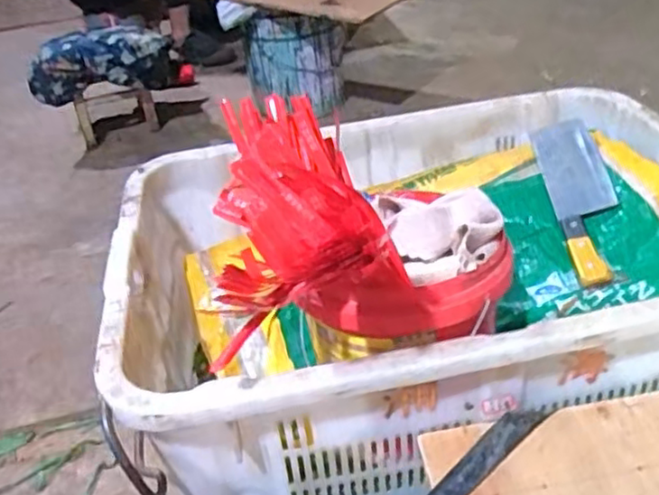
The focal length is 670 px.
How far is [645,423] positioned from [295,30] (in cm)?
127.7

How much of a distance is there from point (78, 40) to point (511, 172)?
116.7cm

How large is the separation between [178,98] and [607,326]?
64.47 inches

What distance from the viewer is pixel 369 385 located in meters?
0.521

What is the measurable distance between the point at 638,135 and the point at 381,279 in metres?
0.469

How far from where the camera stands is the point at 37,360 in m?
1.088

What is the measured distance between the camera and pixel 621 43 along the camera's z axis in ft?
6.144

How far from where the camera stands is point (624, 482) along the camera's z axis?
52.6 centimetres

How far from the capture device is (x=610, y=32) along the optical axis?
190.7 centimetres

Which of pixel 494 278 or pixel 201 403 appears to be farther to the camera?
pixel 494 278

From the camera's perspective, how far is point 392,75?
6.337ft

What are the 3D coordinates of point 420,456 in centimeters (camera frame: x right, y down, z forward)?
(8.3, 19.1, 61.1)

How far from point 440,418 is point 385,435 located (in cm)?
5.1

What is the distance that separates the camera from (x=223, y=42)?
85.90 inches

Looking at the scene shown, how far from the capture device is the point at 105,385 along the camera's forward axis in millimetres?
535

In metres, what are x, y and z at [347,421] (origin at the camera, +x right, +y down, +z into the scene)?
(0.015, 0.148, 0.567)

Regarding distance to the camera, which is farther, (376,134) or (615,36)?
(615,36)

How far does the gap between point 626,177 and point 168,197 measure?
54.9 cm

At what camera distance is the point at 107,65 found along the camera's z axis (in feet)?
5.125

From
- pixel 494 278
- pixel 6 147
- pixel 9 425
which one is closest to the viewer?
pixel 494 278

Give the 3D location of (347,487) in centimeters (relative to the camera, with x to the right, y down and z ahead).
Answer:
(1.6, 22.2, 61.9)

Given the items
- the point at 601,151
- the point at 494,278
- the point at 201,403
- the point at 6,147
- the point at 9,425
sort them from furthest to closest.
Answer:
the point at 6,147 → the point at 9,425 → the point at 601,151 → the point at 494,278 → the point at 201,403

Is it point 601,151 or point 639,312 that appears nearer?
point 639,312
